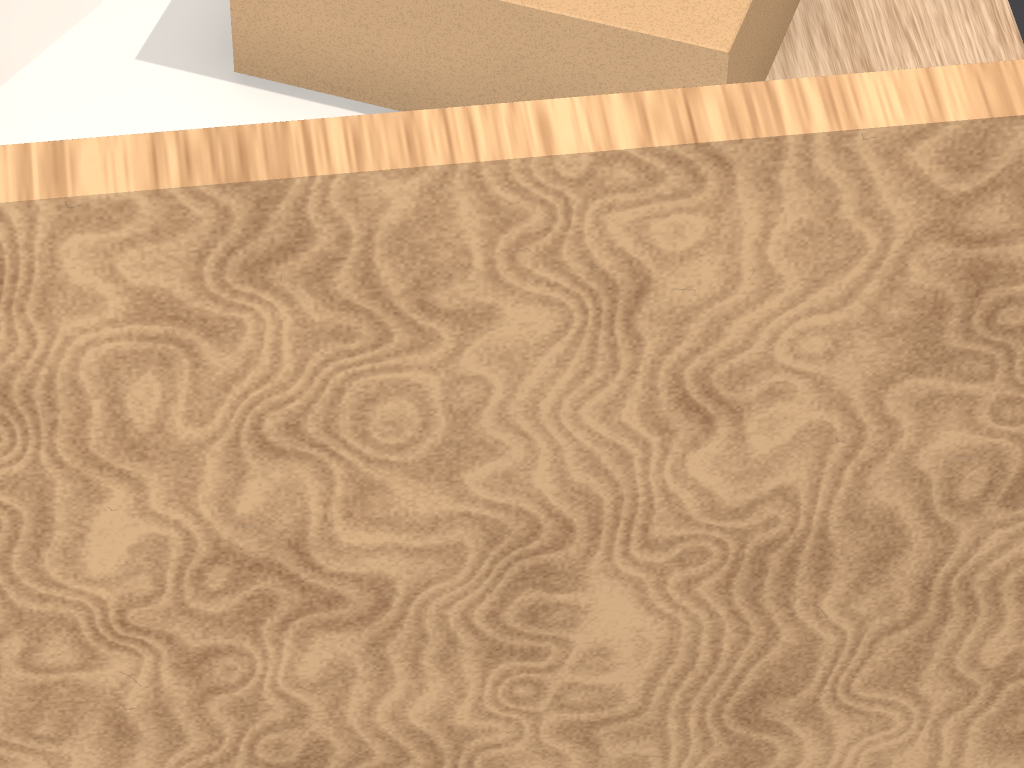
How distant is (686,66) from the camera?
4.830ft

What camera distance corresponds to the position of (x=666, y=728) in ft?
3.314

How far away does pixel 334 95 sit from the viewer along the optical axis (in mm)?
1553

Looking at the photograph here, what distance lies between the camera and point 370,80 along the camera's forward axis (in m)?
1.539

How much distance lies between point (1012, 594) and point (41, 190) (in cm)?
31.5

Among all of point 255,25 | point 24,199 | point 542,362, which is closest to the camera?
point 24,199

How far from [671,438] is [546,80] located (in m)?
0.603

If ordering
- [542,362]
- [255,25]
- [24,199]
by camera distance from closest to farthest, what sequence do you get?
[24,199] < [542,362] < [255,25]

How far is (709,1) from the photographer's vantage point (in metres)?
1.480

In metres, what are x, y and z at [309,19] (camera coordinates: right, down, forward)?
(-0.088, -0.159, 1.525)

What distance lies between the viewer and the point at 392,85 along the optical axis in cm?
153.7

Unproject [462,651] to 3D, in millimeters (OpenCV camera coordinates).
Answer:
(-14, 74, 972)

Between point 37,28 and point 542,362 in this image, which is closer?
point 542,362

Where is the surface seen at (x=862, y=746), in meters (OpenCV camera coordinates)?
(0.103, 0.106, 1.029)

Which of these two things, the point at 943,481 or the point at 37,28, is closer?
the point at 943,481

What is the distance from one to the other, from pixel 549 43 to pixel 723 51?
0.256 ft

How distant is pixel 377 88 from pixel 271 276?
0.692m

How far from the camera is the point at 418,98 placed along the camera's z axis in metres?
1.537

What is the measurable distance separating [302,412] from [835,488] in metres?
0.151

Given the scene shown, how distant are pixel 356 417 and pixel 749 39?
0.637 metres

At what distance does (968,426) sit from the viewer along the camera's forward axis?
0.932 m

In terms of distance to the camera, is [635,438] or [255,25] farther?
[255,25]

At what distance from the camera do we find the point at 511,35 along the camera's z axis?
1493 millimetres
